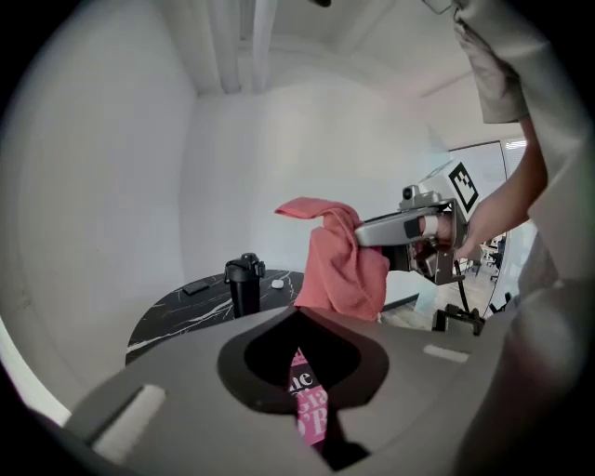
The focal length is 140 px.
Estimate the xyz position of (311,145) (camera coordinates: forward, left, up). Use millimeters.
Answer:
(895, -100, 665)

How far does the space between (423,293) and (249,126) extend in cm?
267.7

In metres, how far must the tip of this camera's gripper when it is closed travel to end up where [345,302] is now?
0.052

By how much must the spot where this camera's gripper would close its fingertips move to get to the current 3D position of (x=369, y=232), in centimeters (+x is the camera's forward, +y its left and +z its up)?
(2.8, -6.7, 5.9)

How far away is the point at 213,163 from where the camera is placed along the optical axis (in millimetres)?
799

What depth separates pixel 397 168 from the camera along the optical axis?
106.2 centimetres

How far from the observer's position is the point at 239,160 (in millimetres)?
826

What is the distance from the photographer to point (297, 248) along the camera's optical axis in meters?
1.001

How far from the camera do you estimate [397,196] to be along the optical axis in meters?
1.105

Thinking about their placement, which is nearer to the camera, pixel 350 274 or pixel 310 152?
pixel 350 274

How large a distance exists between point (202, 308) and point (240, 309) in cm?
21.9

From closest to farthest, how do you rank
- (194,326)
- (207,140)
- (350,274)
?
(350,274), (194,326), (207,140)

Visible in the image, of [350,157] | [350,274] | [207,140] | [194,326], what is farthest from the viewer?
[350,157]

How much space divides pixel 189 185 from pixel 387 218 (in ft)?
3.698

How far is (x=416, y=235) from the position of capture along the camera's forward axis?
12.2 cm

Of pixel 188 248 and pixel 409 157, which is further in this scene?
pixel 409 157

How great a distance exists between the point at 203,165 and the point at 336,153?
955 millimetres

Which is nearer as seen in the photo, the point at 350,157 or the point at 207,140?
the point at 207,140

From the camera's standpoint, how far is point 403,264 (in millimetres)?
175

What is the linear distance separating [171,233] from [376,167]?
1669 millimetres

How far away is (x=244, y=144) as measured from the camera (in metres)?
0.812

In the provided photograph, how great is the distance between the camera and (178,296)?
44.6 centimetres

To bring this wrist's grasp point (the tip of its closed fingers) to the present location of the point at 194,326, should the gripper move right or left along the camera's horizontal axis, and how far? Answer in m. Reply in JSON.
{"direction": "left", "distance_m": 0.310}

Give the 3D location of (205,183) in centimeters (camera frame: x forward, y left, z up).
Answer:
(81.4, 62.2, 37.0)

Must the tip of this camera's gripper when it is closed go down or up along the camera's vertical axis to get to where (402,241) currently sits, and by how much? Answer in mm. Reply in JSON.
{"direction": "up", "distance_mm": 50}

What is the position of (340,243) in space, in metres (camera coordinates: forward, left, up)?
(0.146, -0.046, -0.005)

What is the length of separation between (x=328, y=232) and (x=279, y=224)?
81.8cm
